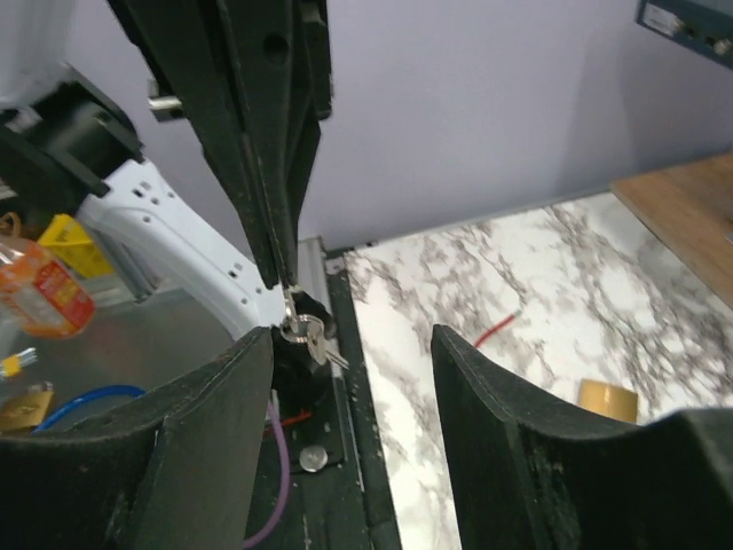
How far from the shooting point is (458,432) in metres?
0.105

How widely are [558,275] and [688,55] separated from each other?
37.8 centimetres

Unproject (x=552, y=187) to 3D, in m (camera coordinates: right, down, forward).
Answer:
(0.317, -0.156, 0.776)

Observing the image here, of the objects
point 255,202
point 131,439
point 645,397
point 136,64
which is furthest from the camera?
point 136,64

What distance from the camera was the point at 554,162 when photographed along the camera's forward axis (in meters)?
0.741

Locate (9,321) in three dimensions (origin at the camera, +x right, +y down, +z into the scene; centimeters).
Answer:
(-59.6, 7.3, 73.6)

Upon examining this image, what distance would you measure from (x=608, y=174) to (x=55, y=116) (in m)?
0.791

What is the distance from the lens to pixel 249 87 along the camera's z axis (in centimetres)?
14.2

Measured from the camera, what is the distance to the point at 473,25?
1.864ft

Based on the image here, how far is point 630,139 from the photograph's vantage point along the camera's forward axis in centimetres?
73.3

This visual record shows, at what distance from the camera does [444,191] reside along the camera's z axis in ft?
2.440

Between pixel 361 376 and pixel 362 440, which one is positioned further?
pixel 361 376

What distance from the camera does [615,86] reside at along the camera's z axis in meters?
0.662

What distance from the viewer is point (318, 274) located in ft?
2.304

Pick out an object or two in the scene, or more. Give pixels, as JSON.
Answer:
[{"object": "silvery key", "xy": [312, 339]}]

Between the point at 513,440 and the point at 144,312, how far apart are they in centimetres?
73.8

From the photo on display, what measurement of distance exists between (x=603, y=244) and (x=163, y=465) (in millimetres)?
698

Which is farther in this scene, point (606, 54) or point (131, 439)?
point (606, 54)
